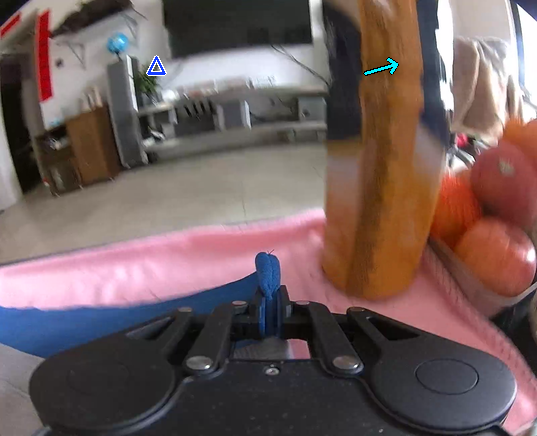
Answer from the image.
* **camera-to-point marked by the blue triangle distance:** 1545 millimetres
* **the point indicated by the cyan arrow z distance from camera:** 91 millimetres
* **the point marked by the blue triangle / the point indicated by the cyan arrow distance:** 2189 millimetres
